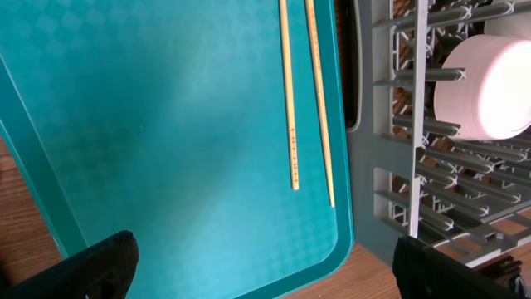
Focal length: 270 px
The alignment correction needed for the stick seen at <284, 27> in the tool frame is 0.7 inches to the right and 2.5 inches up.
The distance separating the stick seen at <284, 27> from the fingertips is 9.1 inches.
